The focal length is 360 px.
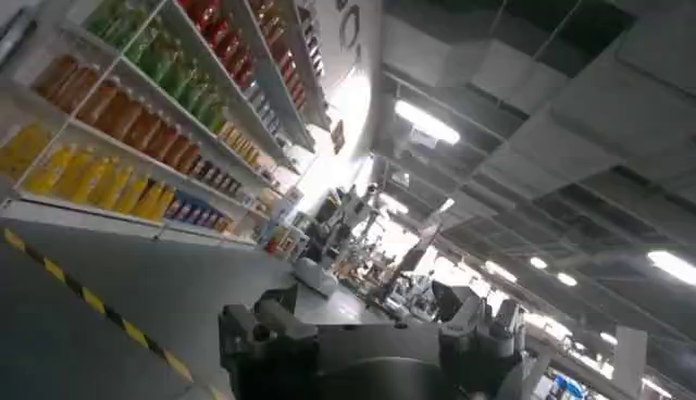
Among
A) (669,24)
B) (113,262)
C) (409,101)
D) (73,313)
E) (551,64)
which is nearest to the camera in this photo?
(73,313)

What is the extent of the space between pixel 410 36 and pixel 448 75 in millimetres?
809

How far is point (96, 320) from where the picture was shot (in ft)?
3.153

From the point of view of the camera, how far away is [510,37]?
4.116 meters

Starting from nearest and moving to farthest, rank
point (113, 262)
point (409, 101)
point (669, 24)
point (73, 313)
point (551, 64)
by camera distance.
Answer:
1. point (73, 313)
2. point (113, 262)
3. point (669, 24)
4. point (551, 64)
5. point (409, 101)

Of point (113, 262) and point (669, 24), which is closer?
point (113, 262)

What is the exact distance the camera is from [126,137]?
1593 mm

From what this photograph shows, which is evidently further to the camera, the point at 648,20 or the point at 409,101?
the point at 409,101

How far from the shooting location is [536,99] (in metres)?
4.598

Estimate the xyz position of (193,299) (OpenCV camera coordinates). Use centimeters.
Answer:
(-70.8, 42.2, 158.2)

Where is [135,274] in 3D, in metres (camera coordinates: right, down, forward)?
(-0.874, 0.280, 1.425)

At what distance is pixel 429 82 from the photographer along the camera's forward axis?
561.7 cm

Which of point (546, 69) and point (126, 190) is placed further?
point (546, 69)

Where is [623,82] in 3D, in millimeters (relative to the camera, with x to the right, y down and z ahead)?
(2453, -1106, 3142)

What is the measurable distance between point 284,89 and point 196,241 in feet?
4.349

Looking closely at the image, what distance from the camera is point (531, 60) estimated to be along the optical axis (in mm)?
4087

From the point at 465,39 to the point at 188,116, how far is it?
374.9cm

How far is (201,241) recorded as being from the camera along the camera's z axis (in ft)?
9.092

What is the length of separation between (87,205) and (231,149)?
3.355 feet

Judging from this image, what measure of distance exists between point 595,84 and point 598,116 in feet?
1.585

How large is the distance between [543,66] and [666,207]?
9.549 feet

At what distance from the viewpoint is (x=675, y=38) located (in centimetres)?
257.1

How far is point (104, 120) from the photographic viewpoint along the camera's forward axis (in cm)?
147.4
